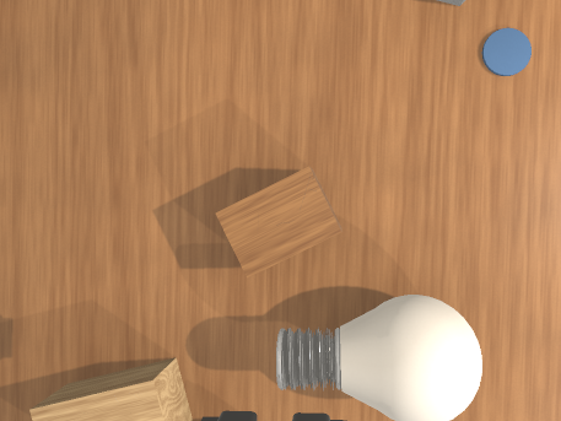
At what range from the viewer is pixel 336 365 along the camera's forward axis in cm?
17.8

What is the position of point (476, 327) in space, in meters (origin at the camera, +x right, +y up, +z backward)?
(0.093, -0.055, -0.206)

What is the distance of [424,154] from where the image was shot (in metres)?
0.207

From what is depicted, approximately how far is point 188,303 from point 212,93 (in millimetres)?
103

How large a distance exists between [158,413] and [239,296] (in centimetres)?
6.1

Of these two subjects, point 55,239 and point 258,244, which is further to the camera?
point 55,239

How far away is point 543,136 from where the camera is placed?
0.199 m

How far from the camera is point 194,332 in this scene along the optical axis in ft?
0.738

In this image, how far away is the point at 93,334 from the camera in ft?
0.762

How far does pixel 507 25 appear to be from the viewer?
0.200 meters

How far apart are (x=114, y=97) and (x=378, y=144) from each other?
131 millimetres

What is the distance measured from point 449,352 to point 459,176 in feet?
0.276

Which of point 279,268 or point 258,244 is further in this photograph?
point 279,268

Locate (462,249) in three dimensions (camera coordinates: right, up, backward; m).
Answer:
(0.086, -0.018, -0.206)

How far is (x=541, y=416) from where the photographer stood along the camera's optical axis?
0.203 meters

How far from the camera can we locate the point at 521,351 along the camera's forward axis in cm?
20.4
